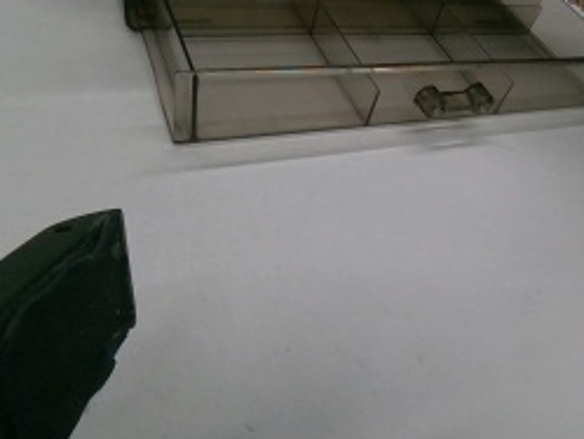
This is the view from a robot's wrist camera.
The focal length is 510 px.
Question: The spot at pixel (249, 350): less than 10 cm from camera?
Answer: No.

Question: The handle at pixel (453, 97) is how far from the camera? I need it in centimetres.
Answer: 21.0

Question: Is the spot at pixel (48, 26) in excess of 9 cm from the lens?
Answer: Yes.

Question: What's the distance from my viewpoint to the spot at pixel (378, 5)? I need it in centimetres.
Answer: 28.2

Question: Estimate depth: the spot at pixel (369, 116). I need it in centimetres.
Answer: 20.9

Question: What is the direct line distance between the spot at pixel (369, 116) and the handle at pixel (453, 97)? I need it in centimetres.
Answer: 3.7

